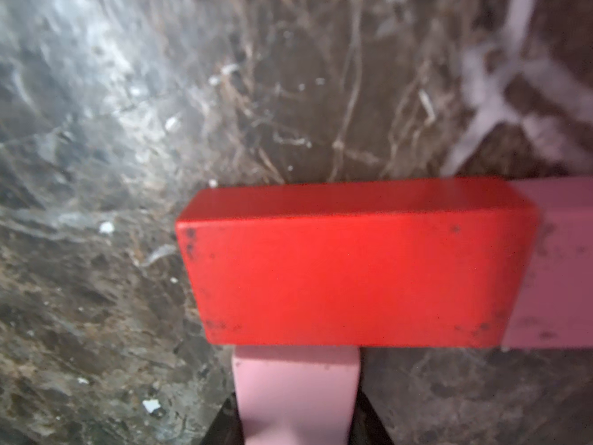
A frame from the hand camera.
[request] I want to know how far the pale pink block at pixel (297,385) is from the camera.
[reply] 6.9cm or so.
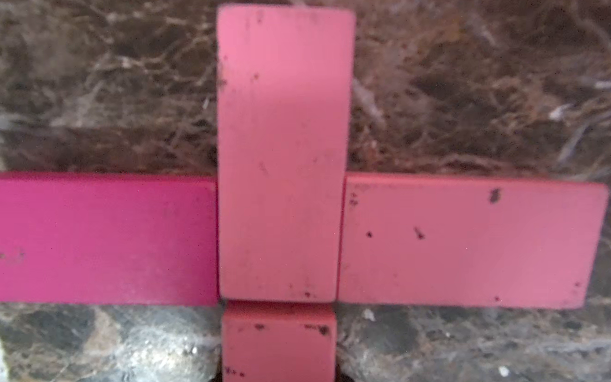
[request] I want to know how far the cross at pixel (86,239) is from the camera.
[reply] 6.8cm or so.
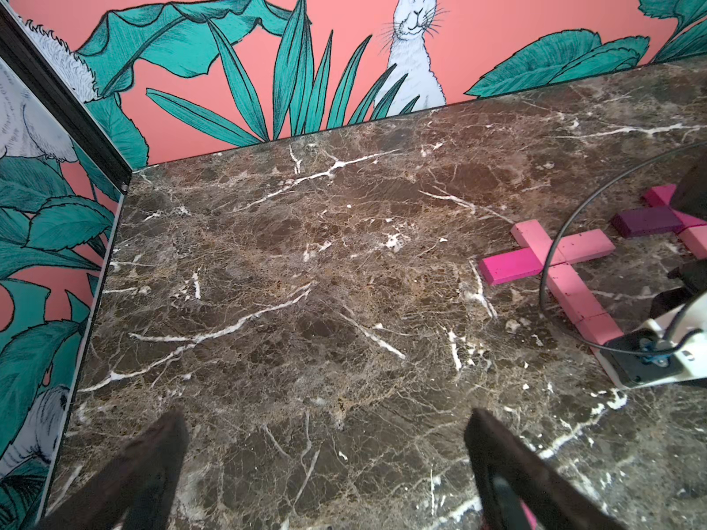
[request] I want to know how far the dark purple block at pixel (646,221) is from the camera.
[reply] 39.4cm or so.
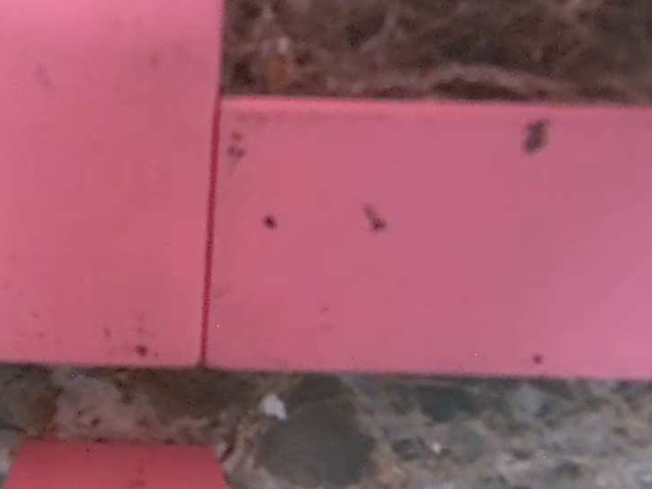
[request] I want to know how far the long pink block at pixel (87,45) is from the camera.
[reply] 6.1cm or so.
